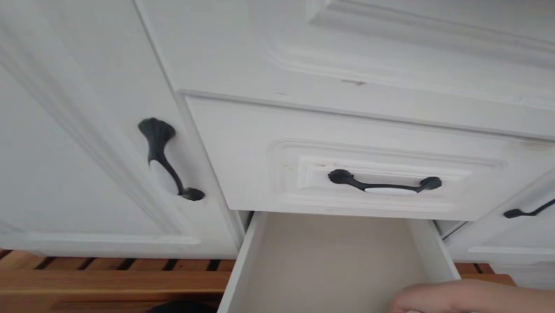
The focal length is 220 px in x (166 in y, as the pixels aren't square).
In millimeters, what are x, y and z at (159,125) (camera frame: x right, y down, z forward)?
(-93, -31, 229)

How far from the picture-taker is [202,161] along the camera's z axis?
0.26 m

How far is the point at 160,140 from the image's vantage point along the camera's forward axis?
0.23 meters

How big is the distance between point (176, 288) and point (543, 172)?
0.68 m

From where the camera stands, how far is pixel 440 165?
208mm

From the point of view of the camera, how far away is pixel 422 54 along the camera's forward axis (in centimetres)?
13.9

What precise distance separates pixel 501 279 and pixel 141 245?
0.82m

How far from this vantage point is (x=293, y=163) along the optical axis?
0.25 meters

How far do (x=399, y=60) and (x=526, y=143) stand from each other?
0.18 meters

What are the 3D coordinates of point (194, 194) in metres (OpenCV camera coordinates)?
(-0.097, 0.065, 0.301)

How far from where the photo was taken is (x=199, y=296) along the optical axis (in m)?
0.44

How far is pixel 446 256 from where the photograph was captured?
29.2 centimetres

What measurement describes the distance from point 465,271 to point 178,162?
73.6 centimetres

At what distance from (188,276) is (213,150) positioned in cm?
45.4

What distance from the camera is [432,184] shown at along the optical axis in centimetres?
21.4

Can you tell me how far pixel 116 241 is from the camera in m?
0.43

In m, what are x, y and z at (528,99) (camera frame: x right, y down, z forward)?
(0.195, -0.064, 0.135)
